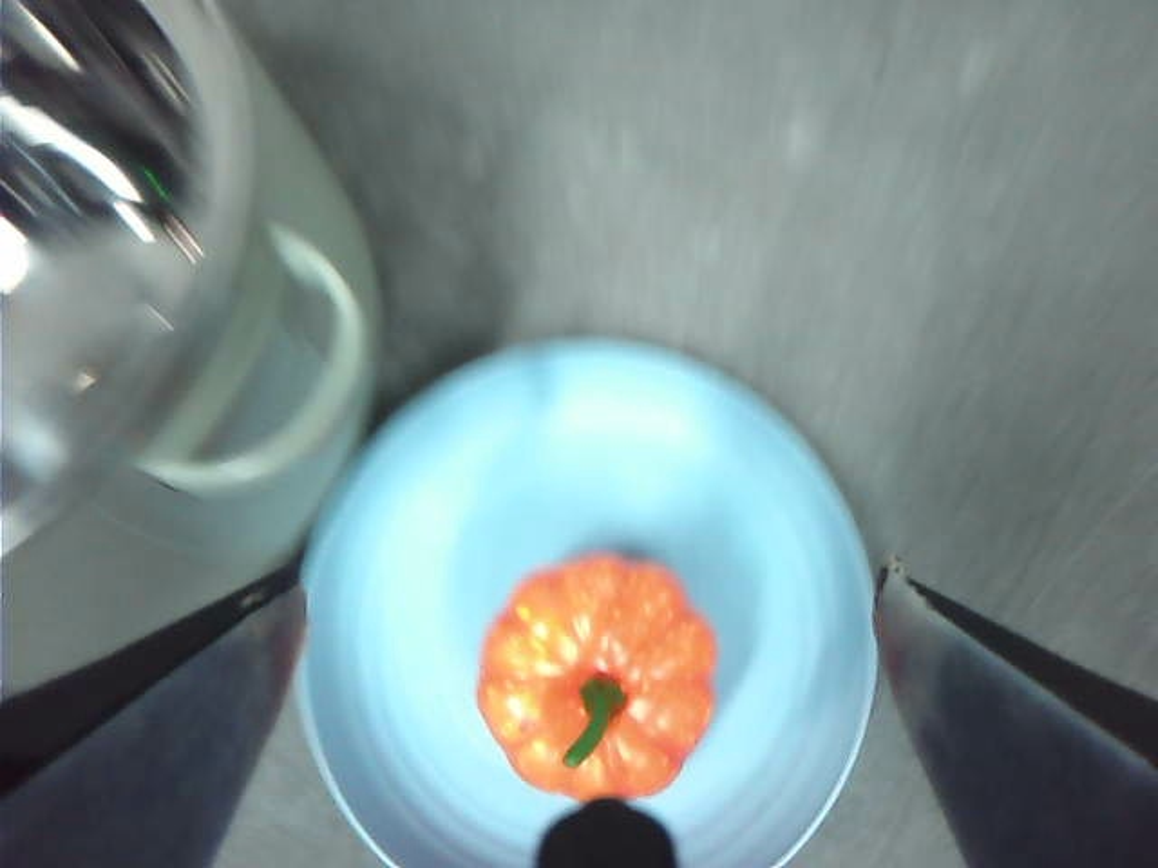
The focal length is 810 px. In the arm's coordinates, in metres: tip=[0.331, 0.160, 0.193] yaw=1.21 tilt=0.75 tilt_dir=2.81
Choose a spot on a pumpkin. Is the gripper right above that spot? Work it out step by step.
Pumpkin: pixel (597, 697)
Going straight down, the gripper lands at: (597, 664)
Offset right in the picture ≈ 0.000 m
Offset up in the picture ≈ -0.009 m
Picture right, in the arm's axes = (cos(yaw), sin(yaw)) = (cos(1.21), sin(1.21)) = (0.353, 0.936)
Picture up, in the arm's axes = (-sin(yaw), cos(yaw)) = (-0.936, 0.353)
Move = offset right * picture right + offset up * picture up = 0.000 * (0.353, 0.936) + (-0.009) * (-0.936, 0.353) = (0.008, -0.003) m
Target = tip + move = (0.331, 0.160) + (0.008, -0.003) = (0.339, 0.157) m
Distance to move = sqrt(0.008^2 + (-0.003)^2) = 0.009 m
Lined up (within 0.02 m)? 0.009 < 0.02, so yes
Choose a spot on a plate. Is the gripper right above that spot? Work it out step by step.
Plate: pixel (579, 452)
Going straight down, the gripper lands at: (597, 664)
Offset right in the picture ≈ -0.009 m
Offset up in the picture ≈ 0.085 m
Picture right, in the arm's axes = (cos(yaw), sin(yaw)) = (cos(1.21), sin(1.21)) = (0.353, 0.936)
Picture up, in the arm's axes = (-sin(yaw), cos(yaw)) = (-0.936, 0.353)
Move = offset right * picture right + offset up * picture up = -0.009 * (0.353, 0.936) + 0.085 * (-0.936, 0.353) = (-0.083, 0.022) m
Target = tip + move = (0.331, 0.160) + (-0.083, 0.022) = (0.248, 0.182) m
Distance to move = sqrt((-0.083)^2 + 0.022^2) = 0.086 m
Lined up (within 0.02 m)? 0.086 >= 0.02, so no
